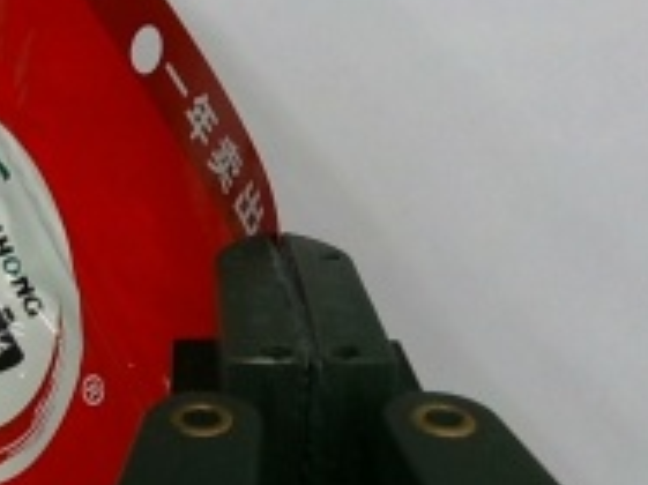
Tell me if the point at <393, 330> is nearer to the camera than 0.09m. (Y/N) Answer: N.
If I'm looking through this camera, how far away is the point at <417, 233>? Give it in m. Digits only. Answer: 0.215
Q: distance between the point at <417, 233> and the point at <531, 389>? Give it in m. Digits only. Answer: 0.050
